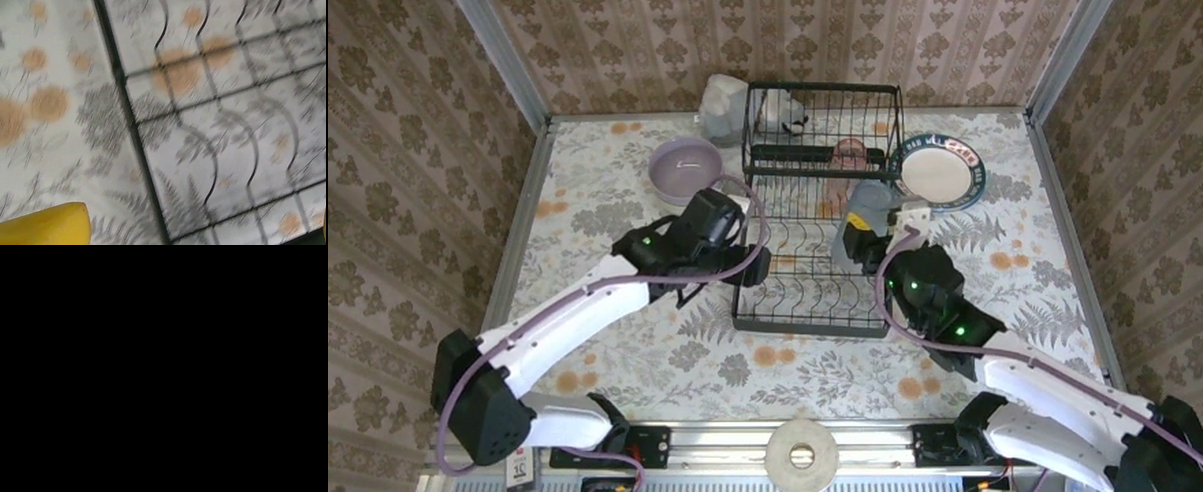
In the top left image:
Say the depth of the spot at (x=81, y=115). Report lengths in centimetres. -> 26.2
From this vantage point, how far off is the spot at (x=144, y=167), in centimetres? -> 26.0
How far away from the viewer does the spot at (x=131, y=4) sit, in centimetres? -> 27.2
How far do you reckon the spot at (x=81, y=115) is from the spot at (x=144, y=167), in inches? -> 2.6
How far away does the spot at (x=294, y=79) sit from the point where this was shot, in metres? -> 0.270
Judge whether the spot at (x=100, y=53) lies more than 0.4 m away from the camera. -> no
